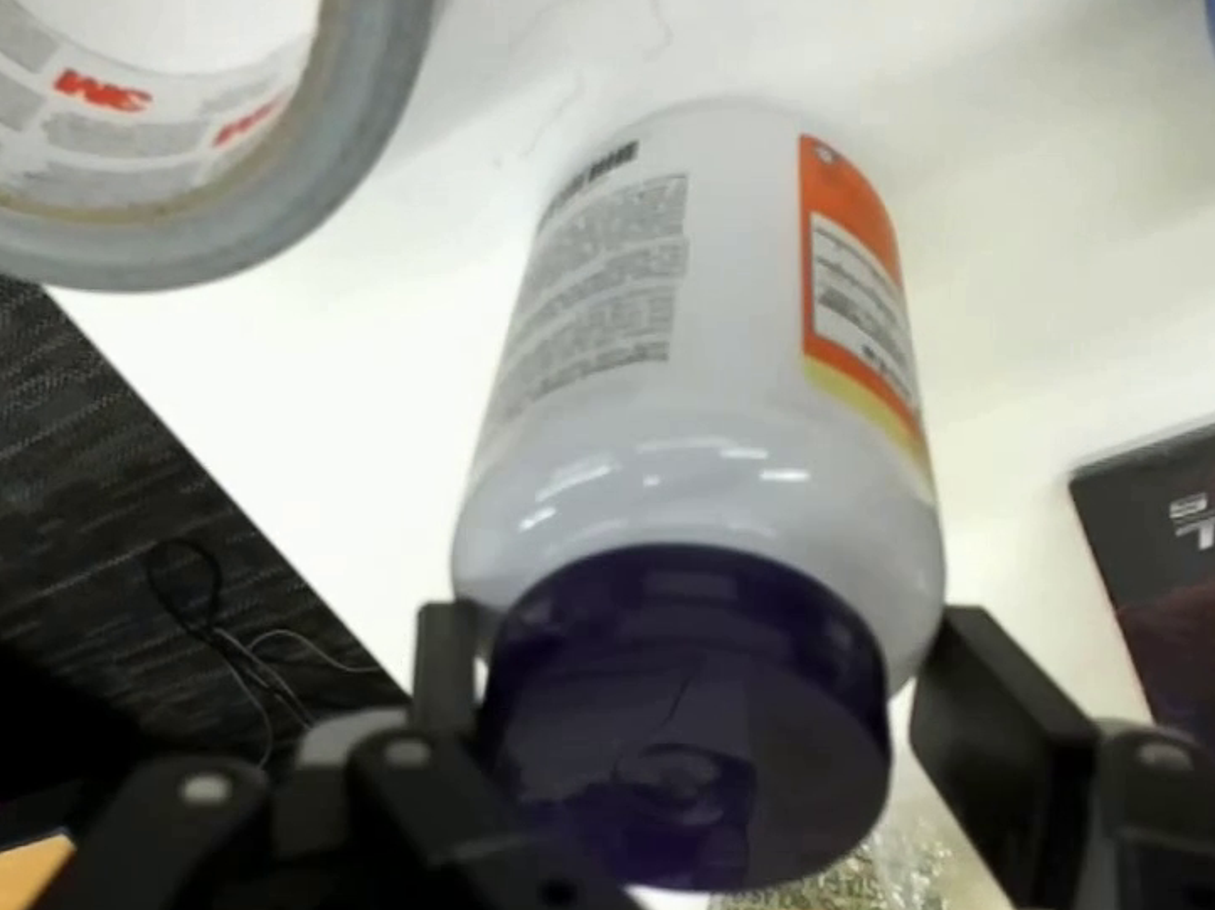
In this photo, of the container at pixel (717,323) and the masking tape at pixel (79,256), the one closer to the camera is the container.
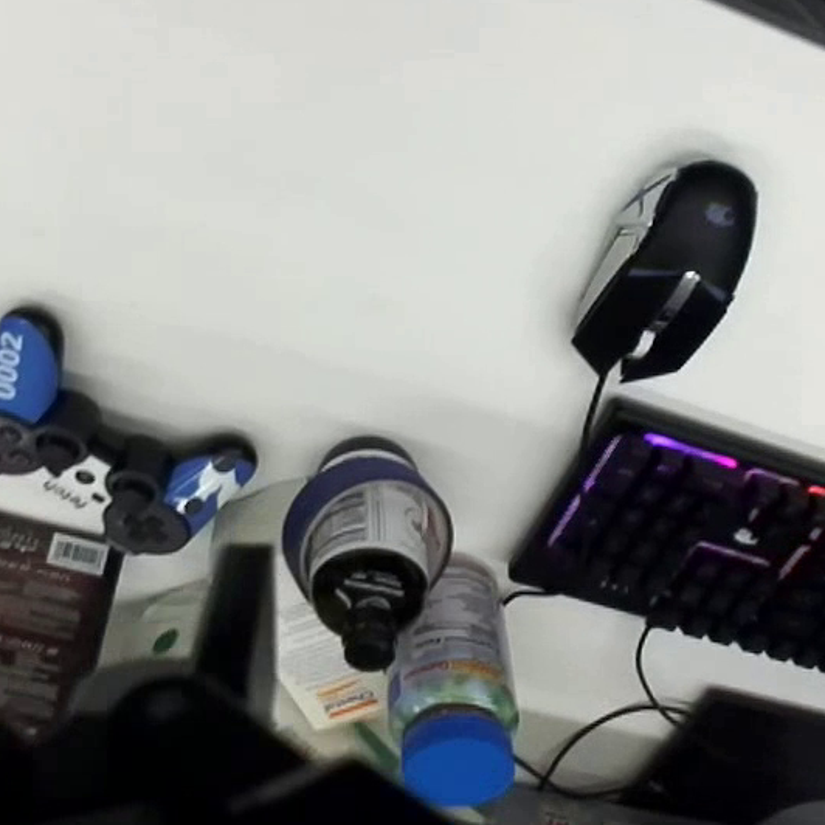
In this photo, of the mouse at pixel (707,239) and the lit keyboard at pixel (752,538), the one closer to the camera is the mouse.
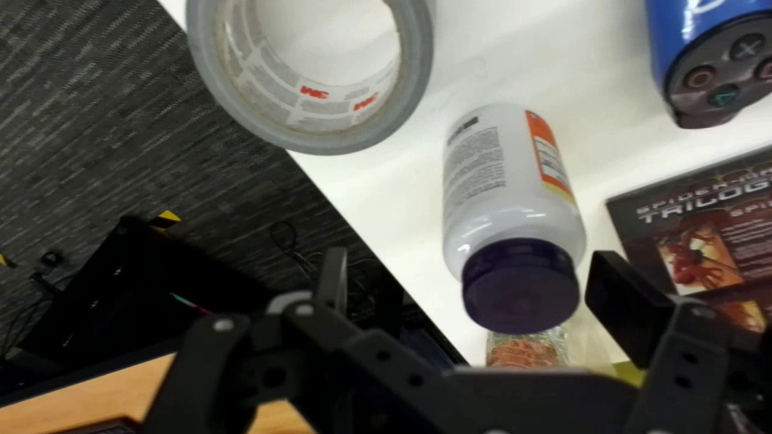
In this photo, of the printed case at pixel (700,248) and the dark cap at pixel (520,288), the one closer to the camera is the dark cap.
